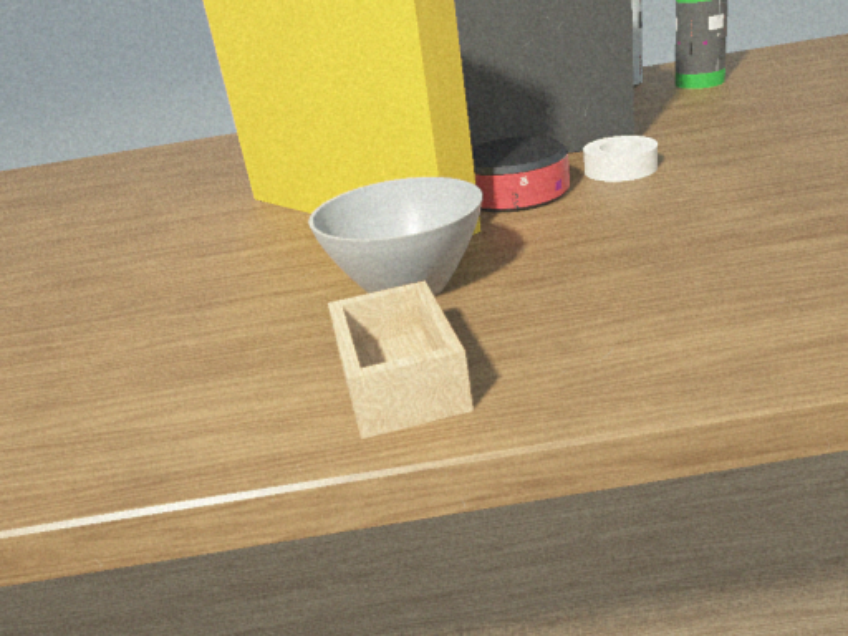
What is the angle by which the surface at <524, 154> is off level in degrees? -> approx. 1 degree
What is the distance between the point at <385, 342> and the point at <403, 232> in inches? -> approx. 4.5 inches
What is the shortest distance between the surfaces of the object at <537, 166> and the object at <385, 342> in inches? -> approx. 6.9 inches
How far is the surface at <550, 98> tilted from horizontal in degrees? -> approx. 90 degrees
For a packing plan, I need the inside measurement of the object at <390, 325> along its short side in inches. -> approx. 1.5 inches
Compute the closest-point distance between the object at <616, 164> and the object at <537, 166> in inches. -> approx. 0.8 inches
